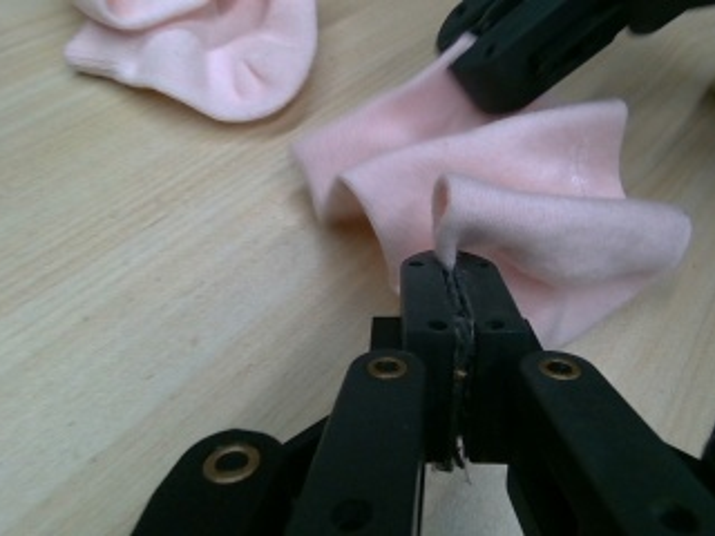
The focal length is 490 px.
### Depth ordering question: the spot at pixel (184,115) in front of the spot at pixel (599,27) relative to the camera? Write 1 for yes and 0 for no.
0

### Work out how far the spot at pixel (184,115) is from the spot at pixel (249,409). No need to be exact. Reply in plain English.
~9 cm

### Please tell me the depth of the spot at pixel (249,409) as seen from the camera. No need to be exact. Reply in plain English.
That's 11 cm.

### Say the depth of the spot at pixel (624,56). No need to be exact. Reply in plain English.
The camera is 20 cm from the spot at pixel (624,56).

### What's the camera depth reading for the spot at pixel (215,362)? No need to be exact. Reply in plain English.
Its depth is about 12 cm.

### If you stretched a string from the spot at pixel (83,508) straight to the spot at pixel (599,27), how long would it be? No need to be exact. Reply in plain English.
Close to 16 cm.

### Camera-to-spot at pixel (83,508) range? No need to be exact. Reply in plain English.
About 10 cm from the camera.

